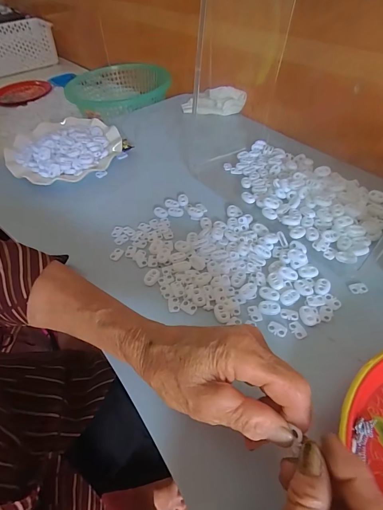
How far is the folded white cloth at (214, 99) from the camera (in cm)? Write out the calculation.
Endpoints: (181, 104), (244, 104)
Real span: about 12.5 cm
Apparent span = 244 - 181 = 63 px
Focal length: about 300 px
Distance from the camera = focal length * real span / apparent span = 300 * 12.5 / 63 = 59.5 cm
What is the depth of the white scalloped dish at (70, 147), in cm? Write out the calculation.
Endpoints: (4, 163), (122, 140)
Real span: about 20.0 cm
Apparent span = sqrt((122 - 4)^2 + (163 - 140)^2) = 120 px
Distance from the camera = focal length * real span / apparent span = 300 * 20.0 / 120 = 50.0 cm
